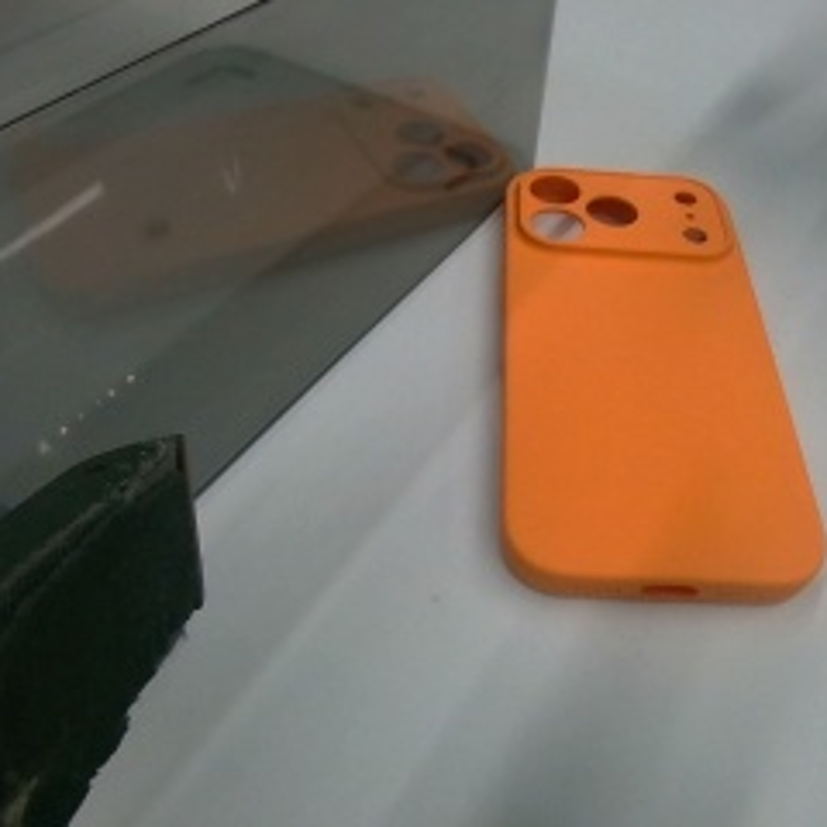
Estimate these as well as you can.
Prompt: Set the gripper width for the orange phone case near (659, 501): how wide is it?
Response: 0.073 metres

Prompt: Guess how far the orange phone case near (659, 501) is from the lens.
Response: 0.175 metres

